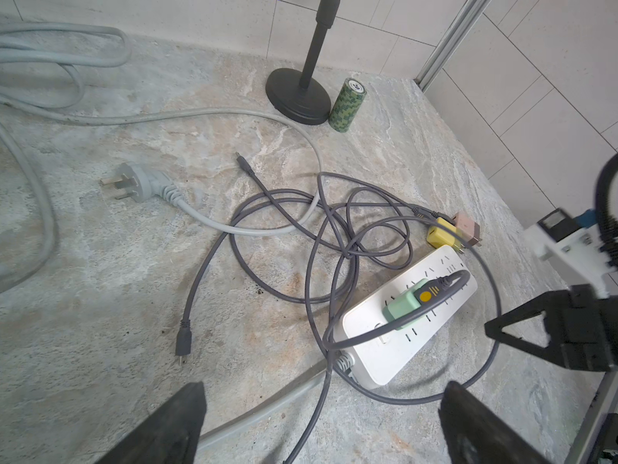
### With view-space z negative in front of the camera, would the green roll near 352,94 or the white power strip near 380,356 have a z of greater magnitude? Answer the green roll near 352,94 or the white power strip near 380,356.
the green roll

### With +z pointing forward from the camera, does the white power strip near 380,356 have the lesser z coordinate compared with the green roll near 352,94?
yes

